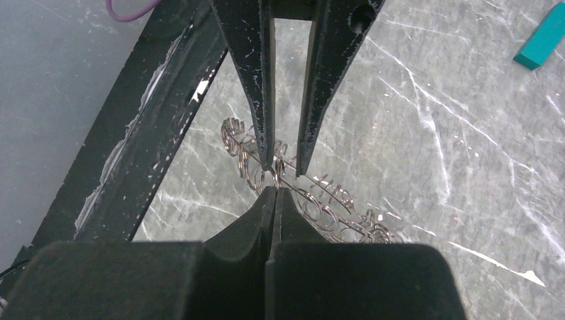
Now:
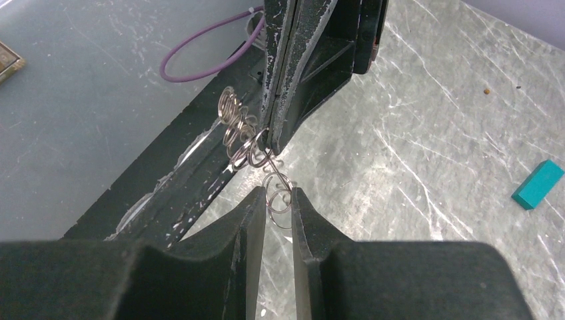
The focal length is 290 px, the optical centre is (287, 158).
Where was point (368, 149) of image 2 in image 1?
hidden
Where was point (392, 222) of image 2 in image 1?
[375, 116]
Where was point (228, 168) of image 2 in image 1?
[194, 97]
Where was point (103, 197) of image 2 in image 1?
[80, 154]
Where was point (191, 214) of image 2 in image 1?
[167, 152]
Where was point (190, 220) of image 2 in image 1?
[167, 158]
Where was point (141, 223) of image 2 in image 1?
[122, 170]
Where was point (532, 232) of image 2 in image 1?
[539, 94]
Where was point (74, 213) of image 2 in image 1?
[59, 175]
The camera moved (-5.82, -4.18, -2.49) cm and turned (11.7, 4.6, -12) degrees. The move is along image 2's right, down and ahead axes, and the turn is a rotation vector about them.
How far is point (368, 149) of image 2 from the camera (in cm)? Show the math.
In image 1: hidden, so can't triangulate
Estimated depth ≈ 40.8 cm
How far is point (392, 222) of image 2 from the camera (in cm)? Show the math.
In image 1: (375, 116)
Lens distortion: small
Without the rotation = (375, 116) rotated by (-11.7, -4.6, 12) degrees = (351, 192)
Disparity in x = 351 − 392 = -41 px
Pixels from centre = 351 − 287 = 64 px
Depth = (focal length × move right − pixels from centre × move ahead) ÷ disparity = (290 × (-5.82) − 64 × (-2.49)) ÷ (-41) = (-1687.8 − (-159.36)) ÷ (-41) = -1528.44 ÷ (-41) = 37.3 cm
